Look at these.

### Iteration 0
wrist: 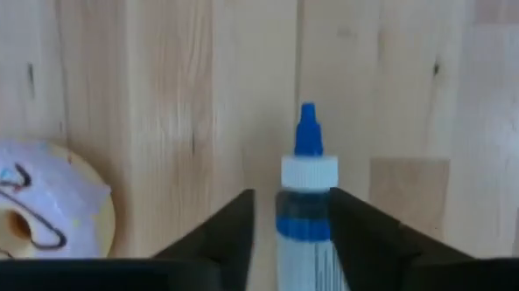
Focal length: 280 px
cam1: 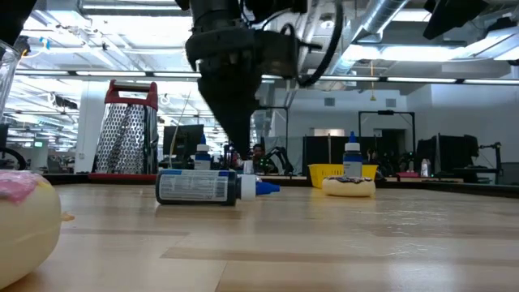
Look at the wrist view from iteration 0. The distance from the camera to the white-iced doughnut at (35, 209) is 12.8 cm.
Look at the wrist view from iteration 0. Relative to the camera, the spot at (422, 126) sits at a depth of 15.4 cm.

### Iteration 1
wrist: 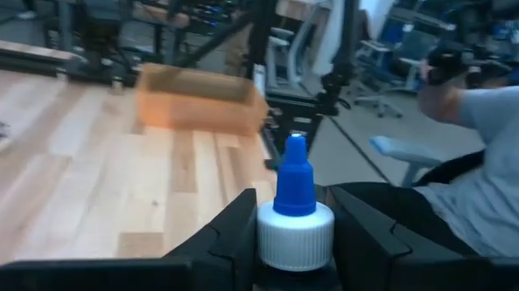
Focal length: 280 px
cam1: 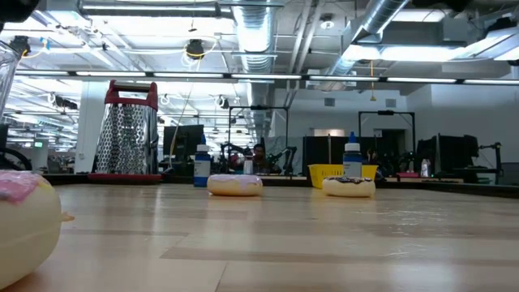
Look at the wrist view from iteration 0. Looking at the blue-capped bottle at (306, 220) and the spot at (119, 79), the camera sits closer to the blue-capped bottle at (306, 220).
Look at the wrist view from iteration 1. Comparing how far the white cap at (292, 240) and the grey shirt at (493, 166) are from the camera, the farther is the grey shirt.
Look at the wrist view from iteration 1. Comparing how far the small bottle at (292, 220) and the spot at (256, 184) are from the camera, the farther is the spot at (256, 184).
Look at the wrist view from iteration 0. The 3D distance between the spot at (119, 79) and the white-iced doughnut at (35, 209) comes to 7.3 cm.
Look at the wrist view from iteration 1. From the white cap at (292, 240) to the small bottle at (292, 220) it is 0.6 cm.
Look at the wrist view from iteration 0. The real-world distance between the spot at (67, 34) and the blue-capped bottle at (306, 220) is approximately 15.2 cm.
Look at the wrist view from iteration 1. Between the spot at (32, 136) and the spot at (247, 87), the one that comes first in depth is the spot at (32, 136).
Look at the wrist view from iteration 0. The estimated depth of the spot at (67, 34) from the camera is 14.9 cm.
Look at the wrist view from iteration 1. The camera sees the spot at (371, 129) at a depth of 344.9 cm.
